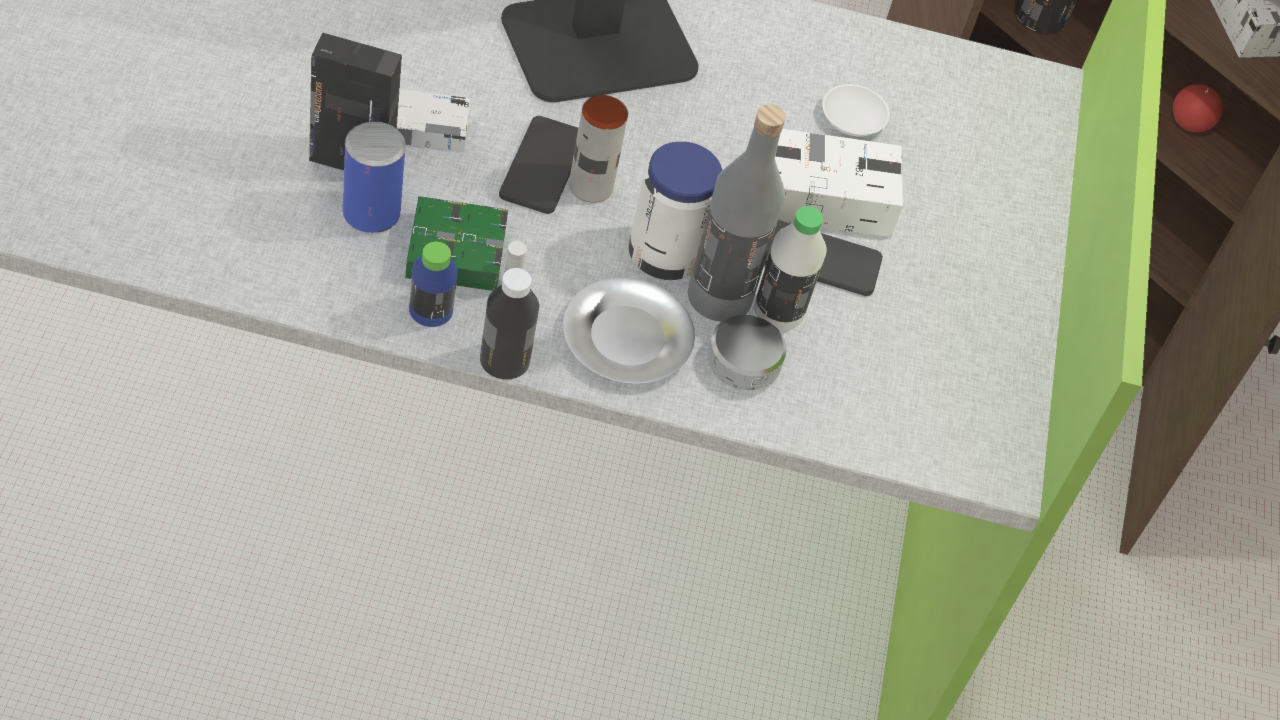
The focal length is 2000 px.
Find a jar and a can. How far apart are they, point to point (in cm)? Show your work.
Jar: at (673, 209), depth ~ 220.2 cm
Can: at (746, 352), depth ~ 221.5 cm
Gap in the image plane ~ 17.7 cm
Depth gap = 221.5 - 220.2 = 1.3 cm
Straight-line distance = sqrt(gap in the image plane**2 + depth gap**2) = sqrt(17.7**2 + 1.3**2) = 17.7 cm
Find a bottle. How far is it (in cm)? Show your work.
Position in the image: (792, 271)
Edges: (768, 259), (817, 275)
Size in pixels = sqrt((817 - 768)**2 + (275 - 259)**2) = 52 px
Physical size ~ 5.7 cm
Distance = focal length * physical size / size in pixels = 2000 * 5.7 / 52 = 219.2 cm
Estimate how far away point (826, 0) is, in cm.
388.8
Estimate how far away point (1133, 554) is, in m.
3.209
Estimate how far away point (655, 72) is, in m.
2.490
